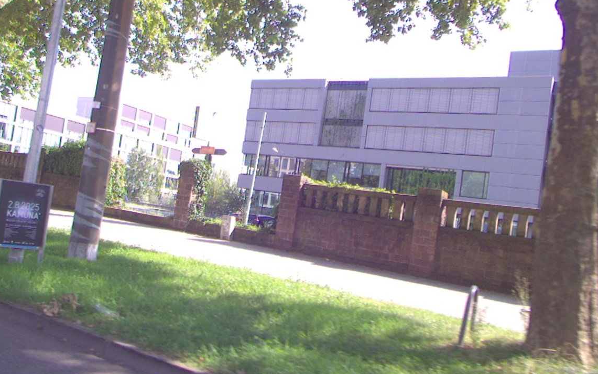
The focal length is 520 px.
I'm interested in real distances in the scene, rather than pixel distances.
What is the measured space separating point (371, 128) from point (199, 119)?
35.4 m

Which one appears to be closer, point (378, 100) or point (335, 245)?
point (335, 245)

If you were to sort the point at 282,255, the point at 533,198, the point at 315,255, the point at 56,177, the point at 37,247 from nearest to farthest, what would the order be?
the point at 37,247, the point at 282,255, the point at 315,255, the point at 56,177, the point at 533,198

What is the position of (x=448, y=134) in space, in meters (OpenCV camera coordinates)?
(14.18, -4.79, 49.73)

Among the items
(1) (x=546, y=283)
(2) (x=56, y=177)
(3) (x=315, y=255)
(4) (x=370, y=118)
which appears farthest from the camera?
(4) (x=370, y=118)

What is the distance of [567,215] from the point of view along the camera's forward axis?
223 inches

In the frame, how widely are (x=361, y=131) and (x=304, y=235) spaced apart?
126 feet

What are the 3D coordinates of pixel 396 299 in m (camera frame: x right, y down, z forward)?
(1.88, 2.08, 10.00)

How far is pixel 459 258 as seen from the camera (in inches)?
582

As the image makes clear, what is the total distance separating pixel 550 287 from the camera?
5668 mm

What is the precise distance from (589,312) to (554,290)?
0.43 metres

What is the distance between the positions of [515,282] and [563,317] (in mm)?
9013

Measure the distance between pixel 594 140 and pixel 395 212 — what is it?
34.1 ft

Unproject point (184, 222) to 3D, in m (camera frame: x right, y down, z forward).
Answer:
(-4.41, 1.31, 19.67)

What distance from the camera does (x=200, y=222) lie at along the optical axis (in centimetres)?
1928

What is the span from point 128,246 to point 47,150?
14.7m

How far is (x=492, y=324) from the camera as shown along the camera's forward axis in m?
8.41

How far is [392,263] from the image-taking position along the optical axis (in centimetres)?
1567

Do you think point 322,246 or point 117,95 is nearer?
point 117,95

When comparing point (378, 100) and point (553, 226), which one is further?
point (378, 100)

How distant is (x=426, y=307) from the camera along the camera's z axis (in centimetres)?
967

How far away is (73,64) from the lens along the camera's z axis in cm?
2160

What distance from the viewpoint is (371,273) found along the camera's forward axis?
564 inches
